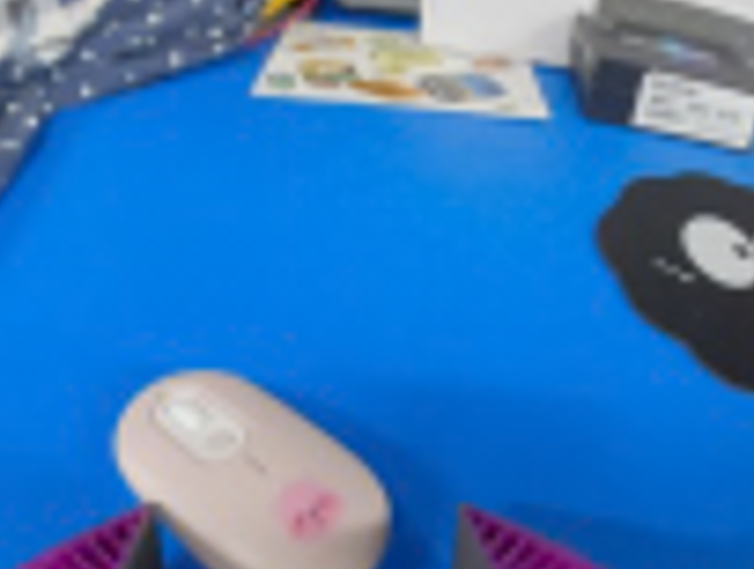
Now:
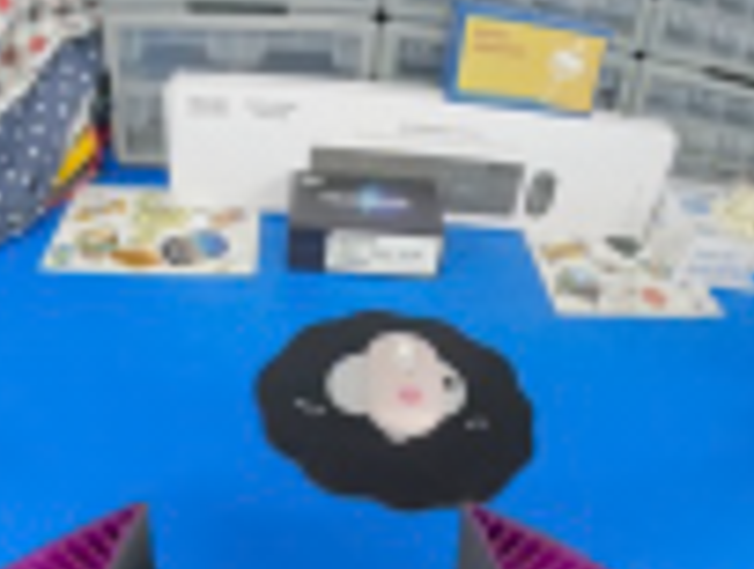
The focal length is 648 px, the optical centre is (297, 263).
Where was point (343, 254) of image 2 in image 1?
[656, 104]
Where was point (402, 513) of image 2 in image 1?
out of view
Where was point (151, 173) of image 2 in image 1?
[384, 17]
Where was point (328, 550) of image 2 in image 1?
[750, 468]
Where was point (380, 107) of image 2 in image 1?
out of view
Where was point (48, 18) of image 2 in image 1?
out of view
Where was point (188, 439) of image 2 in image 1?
[521, 302]
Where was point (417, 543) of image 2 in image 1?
out of view
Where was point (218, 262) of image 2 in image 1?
[495, 103]
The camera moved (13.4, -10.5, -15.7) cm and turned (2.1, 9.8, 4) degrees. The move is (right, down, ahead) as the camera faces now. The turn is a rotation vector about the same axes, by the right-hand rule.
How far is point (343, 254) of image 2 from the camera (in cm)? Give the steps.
Match in image 1: (656, 104)
Lens distortion: too large to triangulate
Estimated depth ≈ 60.4 cm
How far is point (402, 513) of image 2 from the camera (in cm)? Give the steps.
Match in image 1: out of view, so can't triangulate
Estimated depth ≈ 41.4 cm
